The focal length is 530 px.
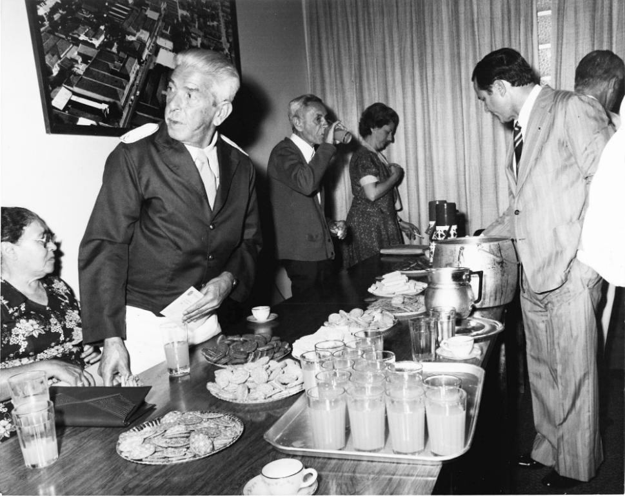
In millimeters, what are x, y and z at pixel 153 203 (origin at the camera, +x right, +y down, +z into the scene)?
(-591, -166, 1953)

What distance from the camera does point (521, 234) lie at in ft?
7.19

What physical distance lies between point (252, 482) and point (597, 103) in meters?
2.05

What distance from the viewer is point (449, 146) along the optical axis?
5.14 meters

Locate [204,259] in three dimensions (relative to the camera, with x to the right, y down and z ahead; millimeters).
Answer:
(-422, 47, 2062)

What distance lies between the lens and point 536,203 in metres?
2.16

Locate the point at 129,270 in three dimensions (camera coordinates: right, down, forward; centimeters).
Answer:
(-69, 8, 199)

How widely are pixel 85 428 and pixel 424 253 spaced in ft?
8.79

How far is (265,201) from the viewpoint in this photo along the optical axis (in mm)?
4695

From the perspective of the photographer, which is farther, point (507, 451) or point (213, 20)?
point (213, 20)

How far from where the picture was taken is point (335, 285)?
9.10 feet

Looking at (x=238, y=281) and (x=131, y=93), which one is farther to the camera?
(x=131, y=93)

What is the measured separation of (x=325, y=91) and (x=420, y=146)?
3.88 feet

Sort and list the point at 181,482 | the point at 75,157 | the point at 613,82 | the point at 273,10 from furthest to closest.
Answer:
the point at 273,10 → the point at 613,82 → the point at 75,157 → the point at 181,482

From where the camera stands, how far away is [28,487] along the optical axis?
3.17 ft

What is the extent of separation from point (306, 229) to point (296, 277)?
0.34 meters

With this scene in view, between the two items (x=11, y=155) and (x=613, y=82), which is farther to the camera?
(x=613, y=82)

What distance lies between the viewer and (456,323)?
1808 millimetres

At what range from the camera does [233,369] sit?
1407 millimetres

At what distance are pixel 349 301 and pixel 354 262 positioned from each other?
195 cm

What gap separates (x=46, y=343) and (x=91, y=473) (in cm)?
135

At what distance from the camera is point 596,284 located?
6.90 feet

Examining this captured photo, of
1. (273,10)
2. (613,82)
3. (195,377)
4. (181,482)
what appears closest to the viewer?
(181,482)
